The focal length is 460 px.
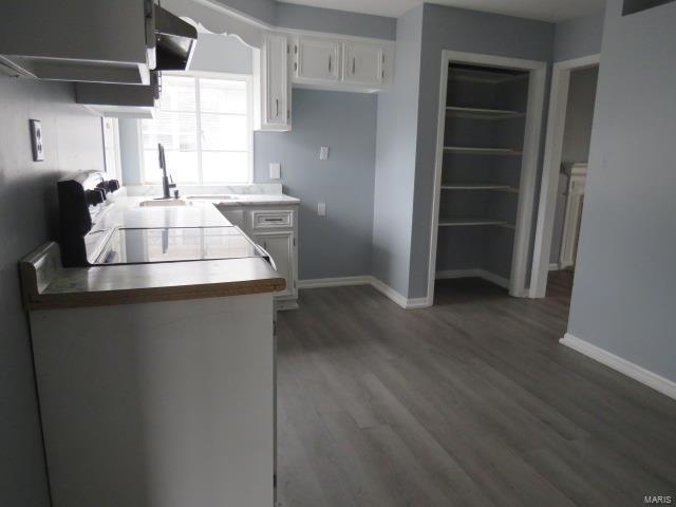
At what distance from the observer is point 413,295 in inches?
158

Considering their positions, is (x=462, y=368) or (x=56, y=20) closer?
(x=56, y=20)

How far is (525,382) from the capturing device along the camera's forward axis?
2.71 metres

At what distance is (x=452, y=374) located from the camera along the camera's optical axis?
2.79 metres

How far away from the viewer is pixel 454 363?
9.63ft

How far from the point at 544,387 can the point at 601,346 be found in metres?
0.67

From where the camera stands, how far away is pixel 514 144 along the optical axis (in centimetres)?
460

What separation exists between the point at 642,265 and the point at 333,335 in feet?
6.63

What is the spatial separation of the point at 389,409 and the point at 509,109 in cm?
357

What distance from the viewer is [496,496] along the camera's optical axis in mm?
1763

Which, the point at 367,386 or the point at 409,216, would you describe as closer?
the point at 367,386

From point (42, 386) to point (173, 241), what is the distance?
769 mm

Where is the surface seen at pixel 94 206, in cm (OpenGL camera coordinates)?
(-86, 17, -163)

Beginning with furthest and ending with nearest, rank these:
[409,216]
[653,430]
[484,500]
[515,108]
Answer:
1. [515,108]
2. [409,216]
3. [653,430]
4. [484,500]

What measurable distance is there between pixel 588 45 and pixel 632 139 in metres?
1.38

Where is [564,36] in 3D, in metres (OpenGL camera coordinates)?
(1.93, 1.85, -3.93)

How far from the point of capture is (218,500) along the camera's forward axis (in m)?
1.43

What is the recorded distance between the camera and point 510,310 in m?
4.05

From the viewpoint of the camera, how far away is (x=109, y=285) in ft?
4.15

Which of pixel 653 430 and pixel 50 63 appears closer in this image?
pixel 50 63

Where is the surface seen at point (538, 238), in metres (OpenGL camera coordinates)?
(1.85, 0.14, -4.26)

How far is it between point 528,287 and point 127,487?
3.96 meters

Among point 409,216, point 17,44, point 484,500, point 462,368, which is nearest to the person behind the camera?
point 17,44
